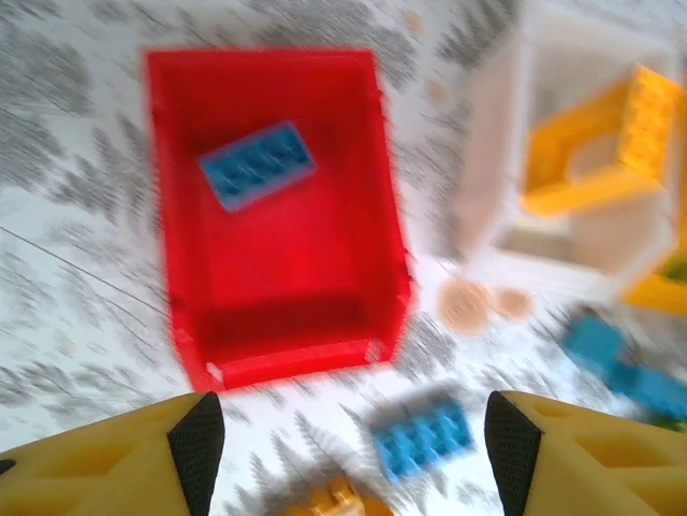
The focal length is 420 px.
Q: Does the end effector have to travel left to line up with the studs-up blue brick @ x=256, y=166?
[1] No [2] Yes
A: 2
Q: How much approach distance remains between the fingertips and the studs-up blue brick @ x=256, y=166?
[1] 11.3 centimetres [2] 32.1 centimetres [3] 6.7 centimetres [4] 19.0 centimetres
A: 4
